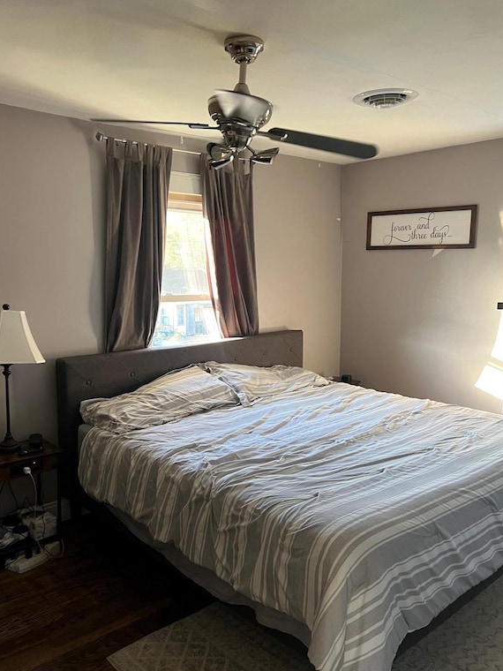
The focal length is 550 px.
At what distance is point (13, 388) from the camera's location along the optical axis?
3.32m

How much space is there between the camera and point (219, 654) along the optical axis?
229 centimetres

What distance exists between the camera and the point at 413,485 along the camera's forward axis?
92.7 inches

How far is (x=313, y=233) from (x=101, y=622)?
3.65 m

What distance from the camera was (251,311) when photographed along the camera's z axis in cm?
453

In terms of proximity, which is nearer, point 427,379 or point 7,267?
point 7,267

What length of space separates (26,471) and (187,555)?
1.10 metres

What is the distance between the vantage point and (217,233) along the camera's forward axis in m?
4.22

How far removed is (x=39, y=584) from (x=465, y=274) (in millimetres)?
3723

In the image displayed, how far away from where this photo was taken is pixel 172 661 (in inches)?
88.7

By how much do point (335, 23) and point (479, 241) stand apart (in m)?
2.66

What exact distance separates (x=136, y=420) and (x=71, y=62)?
1.90m

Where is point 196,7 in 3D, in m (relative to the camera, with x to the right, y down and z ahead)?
(-0.20, -1.20, 2.04)

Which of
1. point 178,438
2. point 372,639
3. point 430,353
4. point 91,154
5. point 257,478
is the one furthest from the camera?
point 430,353

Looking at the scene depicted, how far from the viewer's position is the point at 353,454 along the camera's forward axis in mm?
2772

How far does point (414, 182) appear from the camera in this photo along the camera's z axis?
471 centimetres

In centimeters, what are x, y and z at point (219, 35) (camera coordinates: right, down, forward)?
(-13, -123, 229)

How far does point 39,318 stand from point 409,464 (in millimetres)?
2343

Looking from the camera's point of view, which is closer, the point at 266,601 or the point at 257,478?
the point at 266,601

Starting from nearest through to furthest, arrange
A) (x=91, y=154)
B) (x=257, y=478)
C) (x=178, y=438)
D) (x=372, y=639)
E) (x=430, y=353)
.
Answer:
(x=372, y=639), (x=257, y=478), (x=178, y=438), (x=91, y=154), (x=430, y=353)

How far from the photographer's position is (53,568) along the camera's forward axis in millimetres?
3002

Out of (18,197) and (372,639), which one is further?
(18,197)

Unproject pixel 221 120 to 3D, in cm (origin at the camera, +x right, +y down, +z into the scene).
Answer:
(-12, -86, 222)
